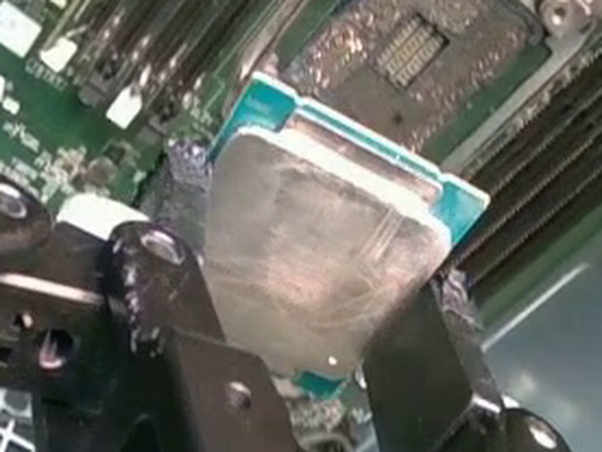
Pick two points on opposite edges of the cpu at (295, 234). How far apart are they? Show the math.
Real span ≈ 3.9 cm
Edge pixels: (209, 187), (406, 296)
Span in the image = sqrt((406 - 209)^2 + (296 - 187)^2) = 225 px
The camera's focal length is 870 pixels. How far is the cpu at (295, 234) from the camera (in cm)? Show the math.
Distance = focal length * real span / span in the image = 870 * 3.9 / 225 = 15.1 cm
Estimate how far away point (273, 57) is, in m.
0.254
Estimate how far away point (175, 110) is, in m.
0.260
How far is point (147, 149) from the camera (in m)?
0.275
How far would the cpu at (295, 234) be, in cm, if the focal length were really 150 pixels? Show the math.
Distance = focal length * real span / span in the image = 150 * 3.9 / 225 = 2.6 cm
